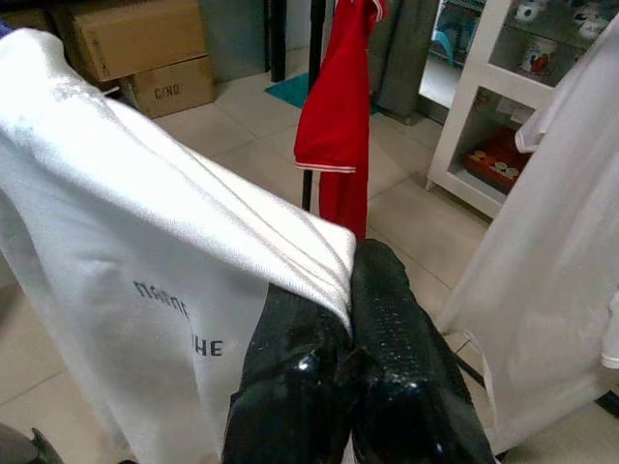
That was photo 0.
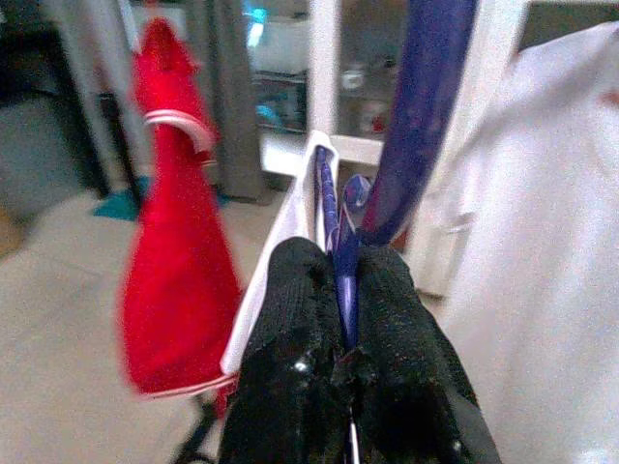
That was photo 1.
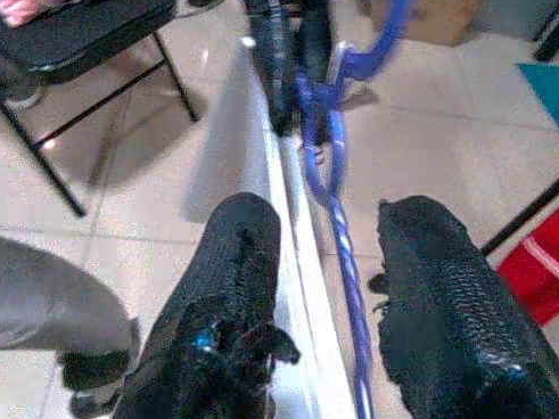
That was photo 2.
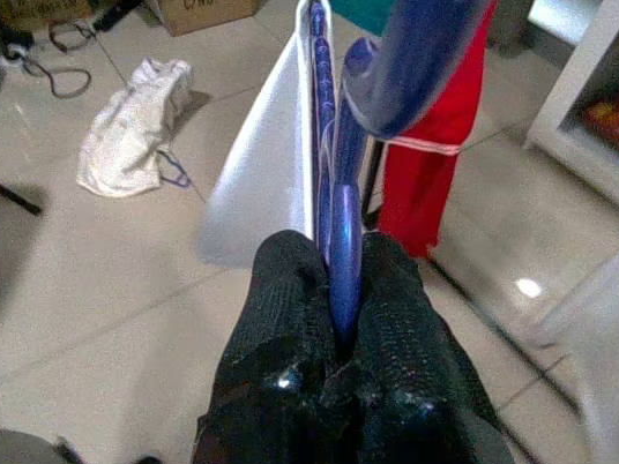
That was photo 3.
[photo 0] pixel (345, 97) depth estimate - 0.570 m.
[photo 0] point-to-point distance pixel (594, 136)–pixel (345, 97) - 0.339 m.
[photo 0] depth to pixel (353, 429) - 0.063 m.
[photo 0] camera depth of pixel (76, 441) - 0.818 m.
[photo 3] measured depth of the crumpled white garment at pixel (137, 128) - 1.200 m.
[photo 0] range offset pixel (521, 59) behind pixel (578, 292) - 0.510 m.
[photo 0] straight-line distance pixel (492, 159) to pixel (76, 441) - 1.433 m.
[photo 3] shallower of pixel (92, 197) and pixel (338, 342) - Pixel (338, 342).
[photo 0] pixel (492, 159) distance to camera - 1.356 m.
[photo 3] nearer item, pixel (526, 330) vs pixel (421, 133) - Pixel (421, 133).
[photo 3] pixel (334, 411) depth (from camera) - 0.060 m.
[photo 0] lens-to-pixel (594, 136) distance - 0.518 m.
